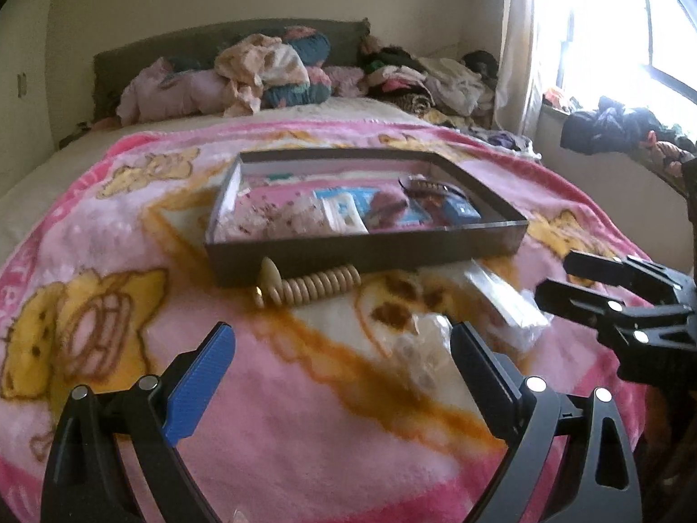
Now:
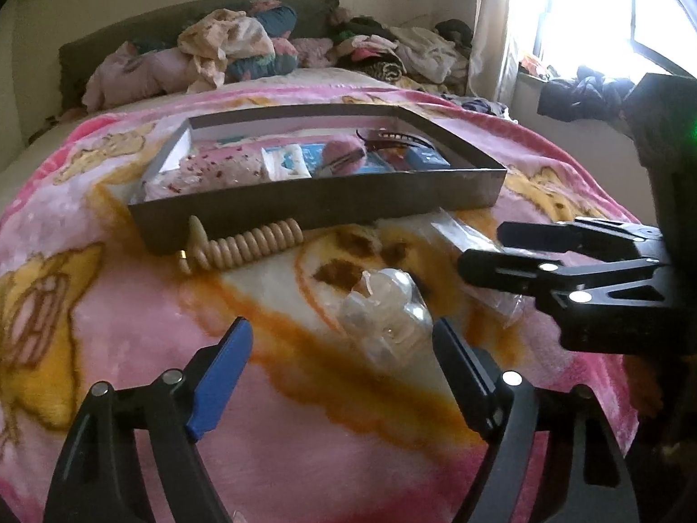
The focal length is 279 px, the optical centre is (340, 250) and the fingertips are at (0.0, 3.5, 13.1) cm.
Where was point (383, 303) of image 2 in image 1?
[427, 340]
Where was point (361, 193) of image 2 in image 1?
[407, 244]
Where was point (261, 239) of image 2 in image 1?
[326, 282]
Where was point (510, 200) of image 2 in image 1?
[530, 248]
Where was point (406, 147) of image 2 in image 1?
[443, 198]
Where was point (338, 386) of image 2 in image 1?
[390, 403]
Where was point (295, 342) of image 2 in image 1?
[356, 367]
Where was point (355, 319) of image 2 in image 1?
[406, 352]
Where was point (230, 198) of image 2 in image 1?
[300, 245]
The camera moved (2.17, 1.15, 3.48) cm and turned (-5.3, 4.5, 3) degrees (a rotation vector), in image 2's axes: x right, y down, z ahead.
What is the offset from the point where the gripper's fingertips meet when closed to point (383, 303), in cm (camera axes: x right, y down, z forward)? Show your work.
Match in image 1: (427, 340)
Lens distortion: too large to triangulate
Estimated depth ≈ 10.8 cm
Right of the camera = (x - centre x) * depth / focal length = (383 - 340) * 10.8 / 279 = 1.7 cm
Down from the camera = (y - centre y) * depth / focal length = (303 - 250) * 10.8 / 279 = 2.1 cm
Offset = (right, down, depth) - fingertips = (1.7, 2.1, 10.8) - (0.0, 3.5, 13.1) = (1.7, -1.4, -2.3) cm
Between the fingers? no
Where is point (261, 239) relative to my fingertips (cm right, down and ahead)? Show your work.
Match in image 1: (326, 282)
Lens distortion: small
With the camera's turn undone = (326, 282) rotated by (5.3, -4.5, -3) degrees = (305, 257)
Disparity in x = 305 - 261 = 44 px
Pixels from centre = 305 - 340 = -35 px
Depth = (focal length * move right - pixels from centre * move ahead) / disparity = (279 * 2.17 - (-35) * 3.48) / 44 = (605.43 - (-121.8)) / 44 = 727.23 / 44 = 16.5 cm
Right of the camera = (x - centre x) * depth / focal length = (261 - 340) * 16.5 / 279 = -4.7 cm
Down from the camera = (y - centre y) * depth / focal length = (239 - 250) * 16.5 / 279 = -0.7 cm
Offset = (right, down, depth) - fingertips = (-4.7, -0.7, 16.5) - (0.0, 3.5, 13.1) = (-4.7, -4.2, 3.4) cm
Between the fingers? no
